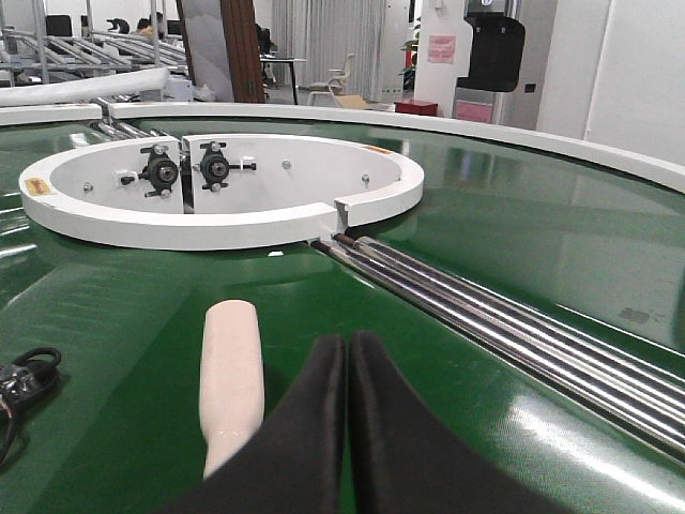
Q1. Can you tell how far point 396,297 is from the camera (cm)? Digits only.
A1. 56.3

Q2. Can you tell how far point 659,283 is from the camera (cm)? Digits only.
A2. 63.3

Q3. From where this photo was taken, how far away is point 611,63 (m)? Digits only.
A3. 3.479

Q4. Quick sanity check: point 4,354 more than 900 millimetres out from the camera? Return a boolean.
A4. false

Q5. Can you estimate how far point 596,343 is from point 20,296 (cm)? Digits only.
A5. 55.4

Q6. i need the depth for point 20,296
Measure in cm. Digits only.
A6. 52.3

